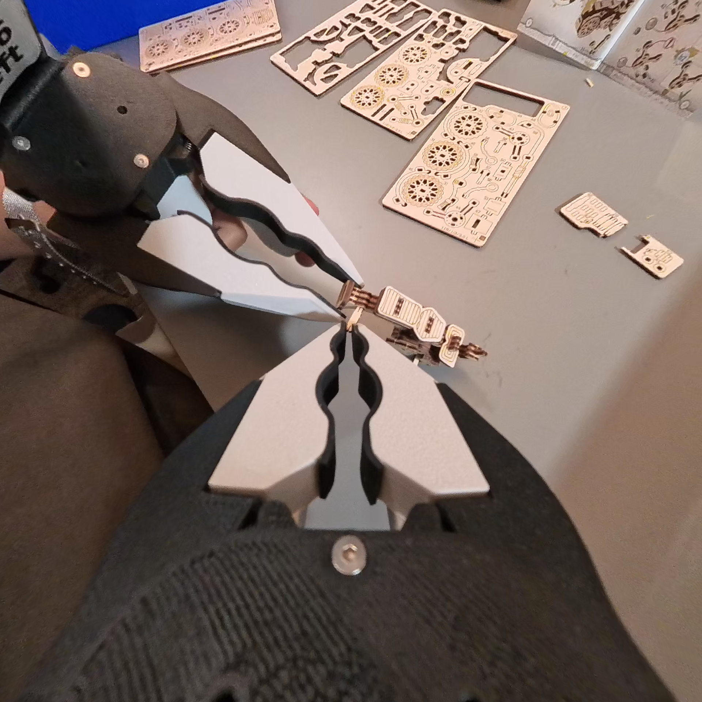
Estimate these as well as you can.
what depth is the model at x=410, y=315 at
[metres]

About 0.155 metres

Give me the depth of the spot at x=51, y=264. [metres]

About 1.177 metres

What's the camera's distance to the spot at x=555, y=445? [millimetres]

About 180 millimetres

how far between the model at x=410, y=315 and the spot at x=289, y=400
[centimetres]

About 9.0 centimetres

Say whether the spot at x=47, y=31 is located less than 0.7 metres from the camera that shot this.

Yep

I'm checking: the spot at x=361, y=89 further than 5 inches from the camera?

Yep

